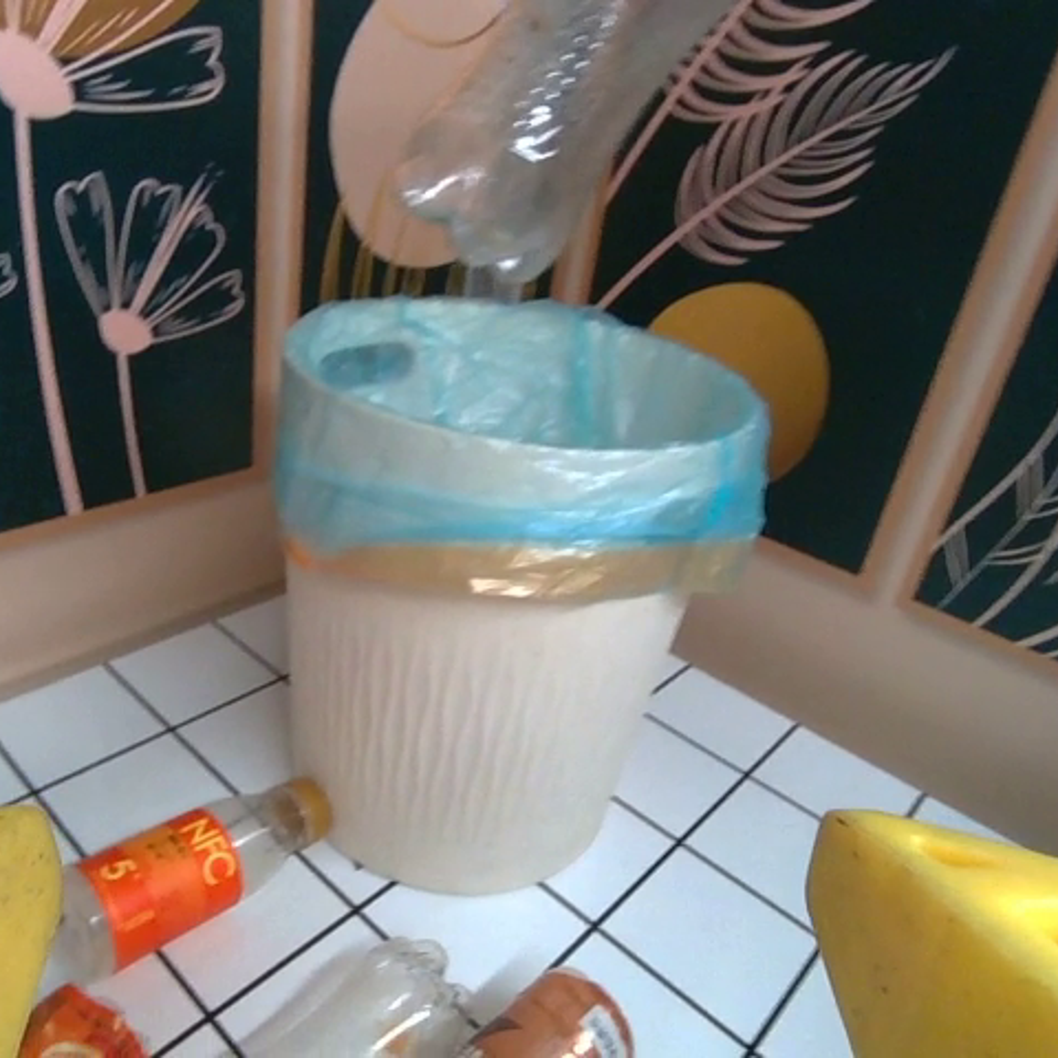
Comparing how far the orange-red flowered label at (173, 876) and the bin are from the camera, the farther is the orange-red flowered label.
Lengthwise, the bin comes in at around 0.374m.
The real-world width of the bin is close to 0.208m.
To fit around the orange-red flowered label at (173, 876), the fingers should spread 0.071m.
